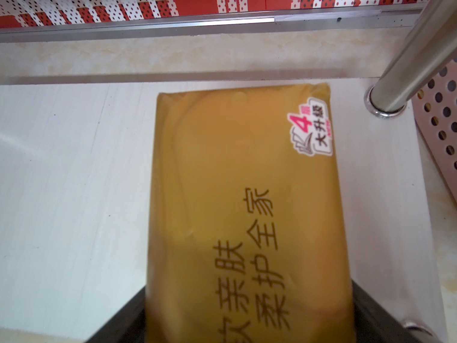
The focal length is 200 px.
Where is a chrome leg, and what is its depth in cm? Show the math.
Pixel: (418, 56)
Opposite edges: (413, 26), (448, 61)
Apparent size = √((448 - 413)² + (61 - 26)²) = 49 px
True size ≈ 2.6 cm
Depth = focal length × true size / apparent size = 200 × 2.6 / 49 = 10.6 cm
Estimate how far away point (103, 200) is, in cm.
16.8
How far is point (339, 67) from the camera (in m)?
0.251
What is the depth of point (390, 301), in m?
0.127
